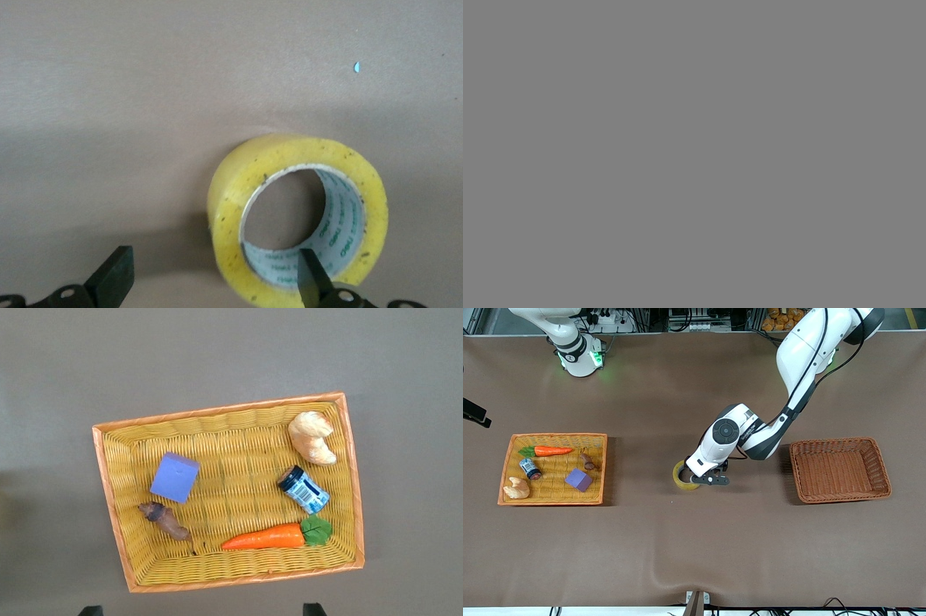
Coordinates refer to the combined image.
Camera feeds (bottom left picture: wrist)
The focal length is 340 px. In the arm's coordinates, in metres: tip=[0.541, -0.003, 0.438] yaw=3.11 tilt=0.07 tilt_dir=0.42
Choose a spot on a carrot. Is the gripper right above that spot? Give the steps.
Carrot: at (265, 536)
Going straight down, the gripper lands at: (232, 484)
Gap right in the image: about 0.054 m
Gap up in the image: about -0.086 m
Image right, in the arm's axes = (cos(yaw), sin(yaw)) = (cos(3.11), sin(3.11)) = (-1.000, 0.032)
Image up, in the arm's axes = (-sin(yaw), cos(yaw)) = (-0.032, -1.000)
Move = gap right * image right + gap up * image up = 0.054 * (-1.000, 0.032) + (-0.086) * (-0.032, -1.000) = (-0.051, 0.088) m
New position = tip + move = (0.541, -0.003) + (-0.051, 0.088) = (0.490, 0.085) m
Length of the move = sqrt((-0.051)^2 + 0.088^2) = 0.102 m
Lined up (within 0.02 m)? 0.102 >= 0.02, so no
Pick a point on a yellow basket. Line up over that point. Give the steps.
Yellow basket: at (112, 502)
Going straight down, the gripper lands at: (232, 484)
Gap right in the image: about -0.188 m
Gap up in the image: about -0.018 m
Image right, in the arm's axes = (cos(yaw), sin(yaw)) = (cos(3.11), sin(3.11)) = (-1.000, 0.032)
Image up, in the arm's axes = (-sin(yaw), cos(yaw)) = (-0.032, -1.000)
Move = gap right * image right + gap up * image up = -0.188 * (-1.000, 0.032) + (-0.018) * (-0.032, -1.000) = (0.189, 0.012) m
New position = tip + move = (0.541, -0.003) + (0.189, 0.012) = (0.730, 0.009) m
Length of the move = sqrt(0.189^2 + 0.012^2) = 0.189 m
Lined up to begin with (within 0.02 m)? 0.189 >= 0.02, so no
